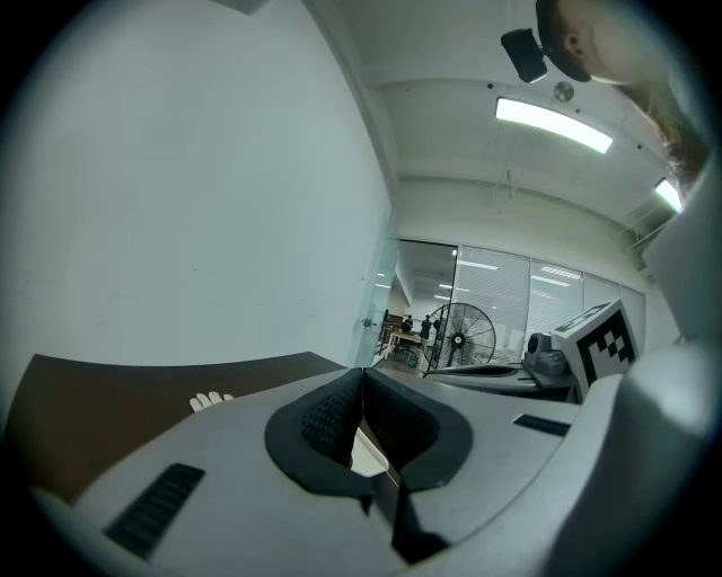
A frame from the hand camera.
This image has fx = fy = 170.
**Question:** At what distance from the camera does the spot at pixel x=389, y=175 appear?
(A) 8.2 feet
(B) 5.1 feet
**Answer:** (A)

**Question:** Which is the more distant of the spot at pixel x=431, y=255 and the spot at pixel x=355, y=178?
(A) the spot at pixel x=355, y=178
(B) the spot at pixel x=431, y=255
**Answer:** (B)

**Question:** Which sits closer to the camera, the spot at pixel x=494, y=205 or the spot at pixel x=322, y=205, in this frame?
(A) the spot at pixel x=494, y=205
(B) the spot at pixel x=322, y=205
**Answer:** (B)

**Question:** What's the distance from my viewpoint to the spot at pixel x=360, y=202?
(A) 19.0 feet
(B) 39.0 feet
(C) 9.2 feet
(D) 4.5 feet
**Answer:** (D)

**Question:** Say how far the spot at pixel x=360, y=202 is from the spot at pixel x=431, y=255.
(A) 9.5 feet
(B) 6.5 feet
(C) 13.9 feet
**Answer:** (B)

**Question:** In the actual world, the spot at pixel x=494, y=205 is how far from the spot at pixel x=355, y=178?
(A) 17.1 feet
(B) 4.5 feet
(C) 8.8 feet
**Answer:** (C)

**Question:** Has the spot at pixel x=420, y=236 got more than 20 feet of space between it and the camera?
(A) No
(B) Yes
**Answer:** (A)

